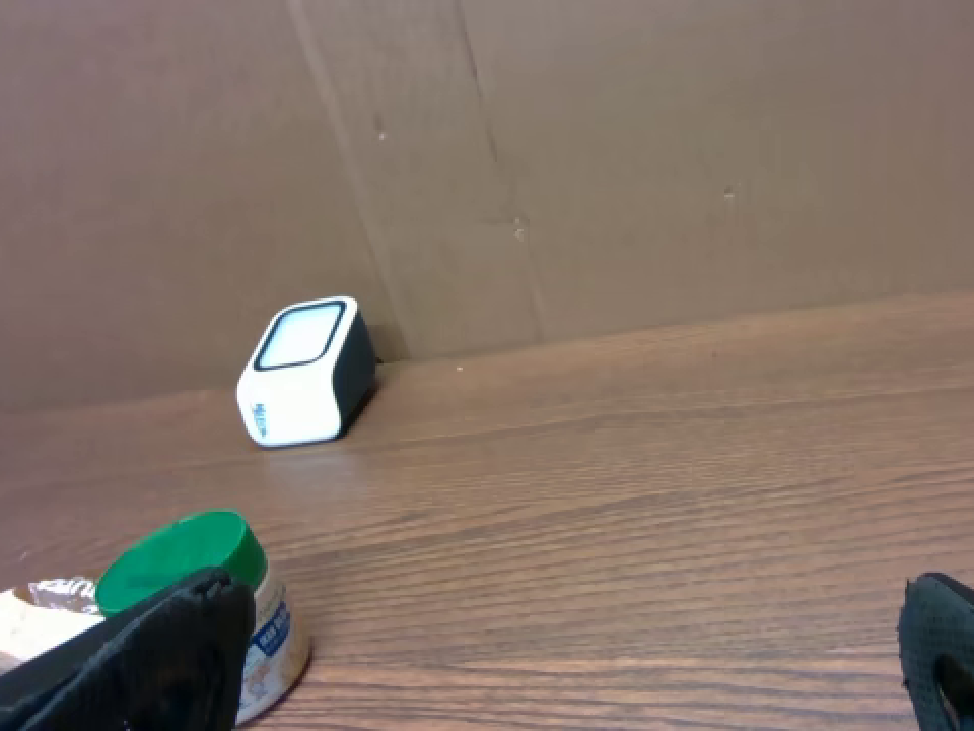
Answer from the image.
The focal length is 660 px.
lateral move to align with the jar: Left: 18.4 cm.
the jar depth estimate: 31.0 cm.
